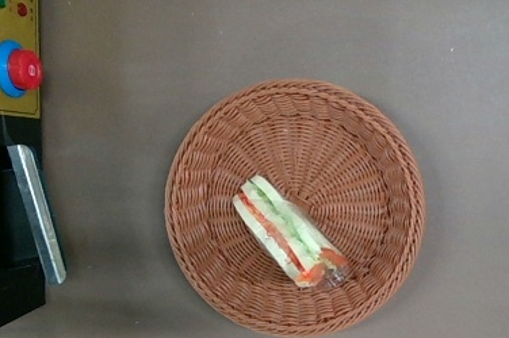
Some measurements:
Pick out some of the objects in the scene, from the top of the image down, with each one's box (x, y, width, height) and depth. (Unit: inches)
brown wicker basket: [165, 80, 260, 257], 24.3 in
wrapped sandwich: [233, 176, 116, 112], 21.3 in

